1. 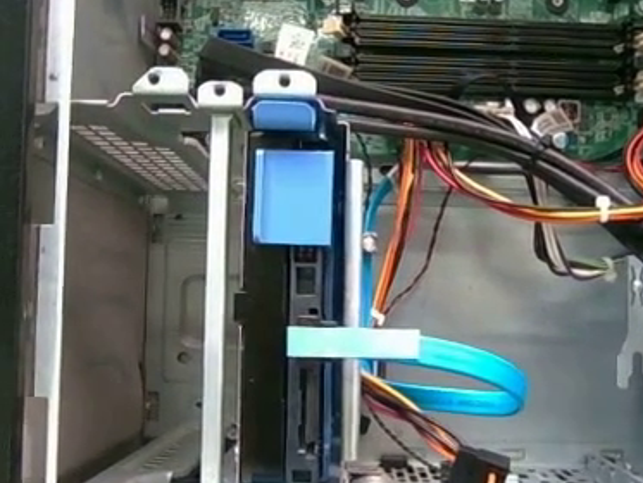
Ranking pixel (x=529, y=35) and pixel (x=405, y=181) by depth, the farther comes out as pixel (x=529, y=35).
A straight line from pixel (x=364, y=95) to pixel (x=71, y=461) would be 17 centimetres long.
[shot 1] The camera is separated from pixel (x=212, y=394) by 19 centimetres.
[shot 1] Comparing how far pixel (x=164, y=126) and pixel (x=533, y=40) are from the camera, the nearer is pixel (x=164, y=126).
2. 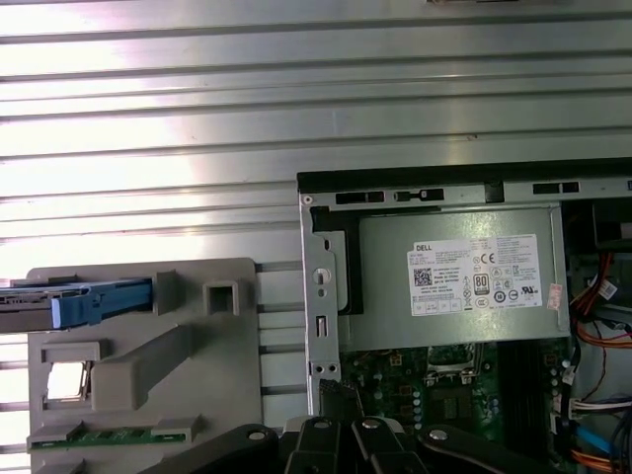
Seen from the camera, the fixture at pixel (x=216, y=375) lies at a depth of 37 centimetres.
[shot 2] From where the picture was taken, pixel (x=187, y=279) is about 37 centimetres away.
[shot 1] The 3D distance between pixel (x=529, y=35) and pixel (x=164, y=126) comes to 20 centimetres.
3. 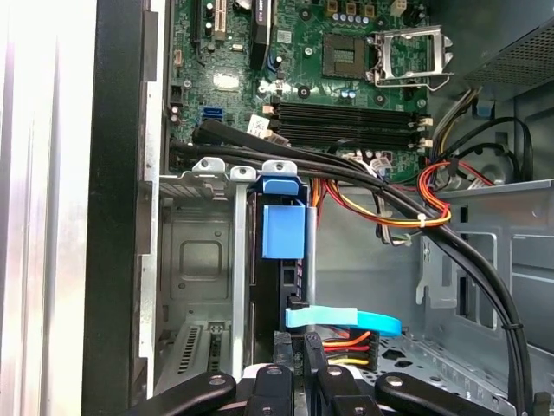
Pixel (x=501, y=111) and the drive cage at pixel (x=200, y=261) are 35 centimetres apart.
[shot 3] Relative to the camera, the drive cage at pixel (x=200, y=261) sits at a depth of 31 centimetres.
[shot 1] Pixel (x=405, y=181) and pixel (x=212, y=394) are 13 centimetres apart.
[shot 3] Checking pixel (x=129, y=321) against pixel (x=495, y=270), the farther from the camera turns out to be pixel (x=495, y=270).
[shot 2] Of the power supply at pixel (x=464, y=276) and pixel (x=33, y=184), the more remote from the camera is pixel (x=33, y=184).
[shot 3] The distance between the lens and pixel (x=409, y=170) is 33 centimetres.
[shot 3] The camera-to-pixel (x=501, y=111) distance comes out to 36 centimetres.
